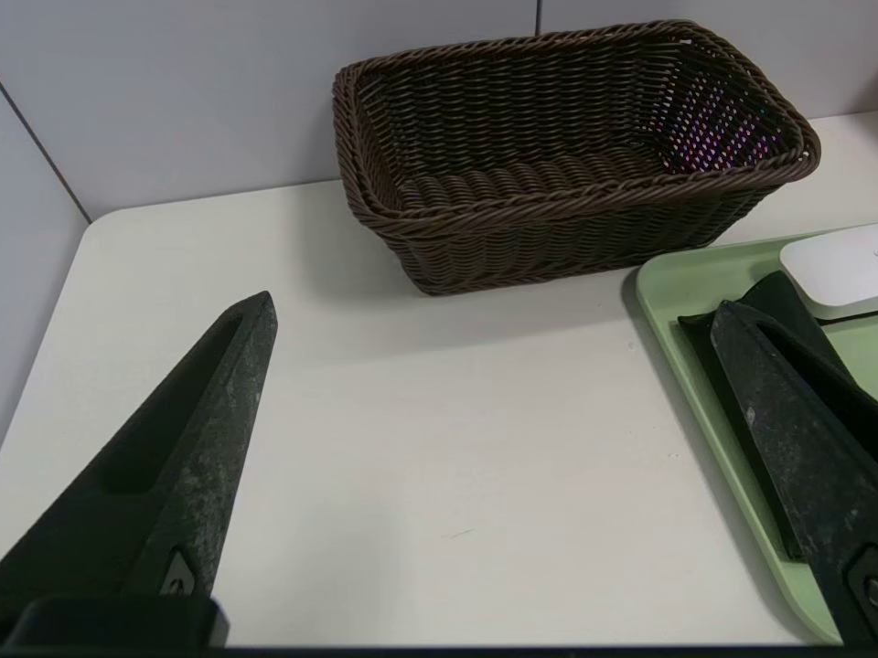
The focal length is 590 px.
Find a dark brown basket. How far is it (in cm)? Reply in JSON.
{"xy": [560, 153], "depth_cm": 51.4}
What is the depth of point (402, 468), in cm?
34.4
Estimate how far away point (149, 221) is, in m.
0.507
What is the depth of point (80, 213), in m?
0.509
